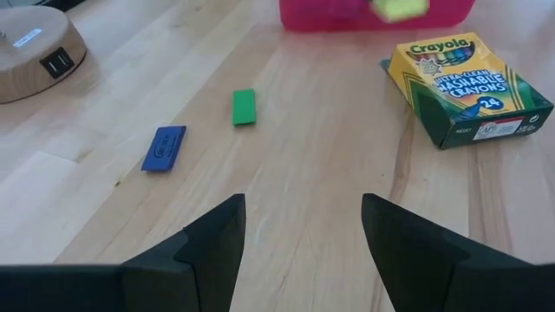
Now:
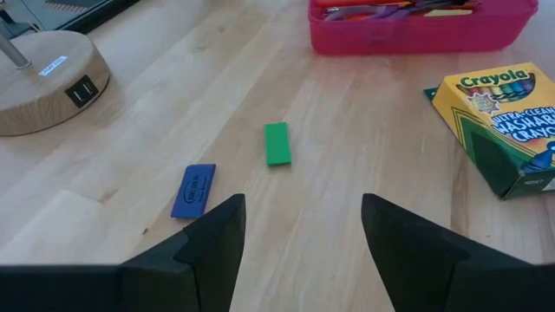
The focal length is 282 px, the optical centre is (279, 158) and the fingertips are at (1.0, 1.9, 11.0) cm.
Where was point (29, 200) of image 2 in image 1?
[4, 161]
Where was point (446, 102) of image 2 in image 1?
[398, 68]
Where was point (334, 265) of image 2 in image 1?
[288, 206]
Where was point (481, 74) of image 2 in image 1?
[429, 42]
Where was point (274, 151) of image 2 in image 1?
[240, 113]
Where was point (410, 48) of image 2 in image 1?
[373, 25]
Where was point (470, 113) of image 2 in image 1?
[416, 75]
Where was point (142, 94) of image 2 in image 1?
[118, 67]
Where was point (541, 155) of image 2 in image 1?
[471, 107]
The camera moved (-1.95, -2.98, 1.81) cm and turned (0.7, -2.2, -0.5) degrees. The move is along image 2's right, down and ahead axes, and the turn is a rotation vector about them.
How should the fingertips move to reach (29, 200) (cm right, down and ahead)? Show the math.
In image 1: (4, 161)
Lens distortion: small
With the camera's turn undone = (4, 161) rotated by (-0.7, 2.2, 0.5) degrees = (24, 162)
Shift in y = 162 - 200 = -38 px
Pixels from centre = 162 - 158 = 4 px
Depth = (focal length · move down - pixels from centre · move ahead) / shift = (282 · (-2.98) - 4 · 1.81) / (-38) = (-840.36 - 7.24) / (-38) = -847.6 / (-38) = 22.3 cm
Right of the camera ≈ -20.1 cm
Down from the camera ≈ 3.4 cm
Offset = (right, down, depth) - fingertips = (-20.1, 3.4, 22.3) - (1.0, 1.9, 11.0) = (-21.1, 1.5, 11.3) cm
Between the fingers? no
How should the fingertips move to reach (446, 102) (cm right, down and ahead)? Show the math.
In image 1: (398, 68)
Lens distortion: small
With the camera's turn undone = (398, 68) rotated by (-0.7, 2.2, 0.5) degrees = (411, 71)
Shift in x = 411 - 446 = -35 px
Pixels from centre = 411 - 279 = 132 px
Depth = (focal length · move right - pixels from centre · move ahead) / shift = (282 · (-1.95) - 132 · 1.81) / (-35) = (-549.9 - 238.92) / (-35) = -788.82 / (-35) = 22.5 cm
Right of the camera = (x - centre x) · depth / focal length = (446 - 279) · 22.5 / 282 = 13.3 cm
Down from the camera = (y - centre y) · depth / focal length = (102 - 158) · 22.5 / 282 = -4.5 cm
Offset = (right, down, depth) - fingertips = (13.3, -4.5, 22.5) - (1.0, 1.9, 11.0) = (12.3, -6.4, 11.5) cm
Between the fingers? no
